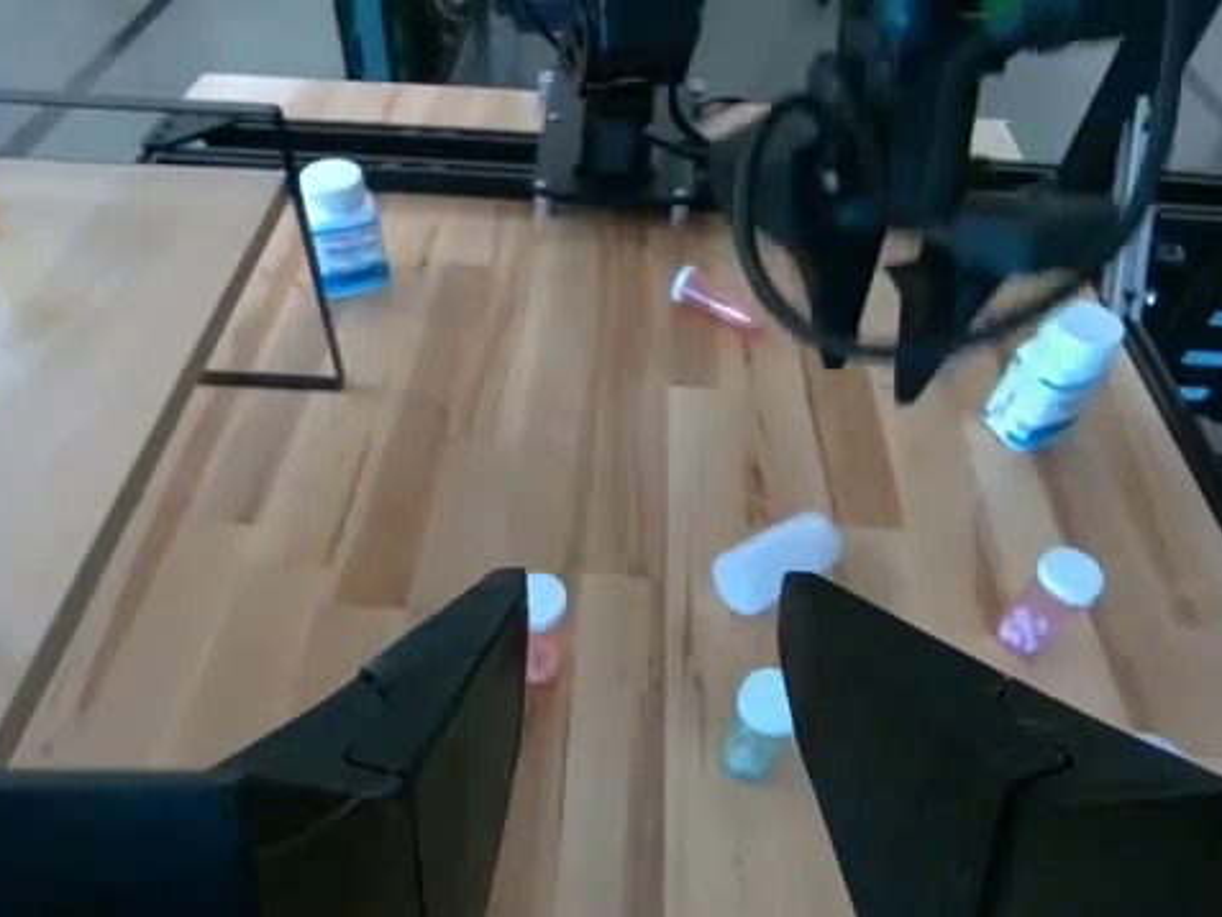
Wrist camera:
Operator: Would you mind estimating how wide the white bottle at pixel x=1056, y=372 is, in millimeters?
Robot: 44 mm
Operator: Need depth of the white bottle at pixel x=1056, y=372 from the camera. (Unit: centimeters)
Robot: 45.3 cm
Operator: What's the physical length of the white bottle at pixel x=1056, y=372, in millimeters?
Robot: 89 mm
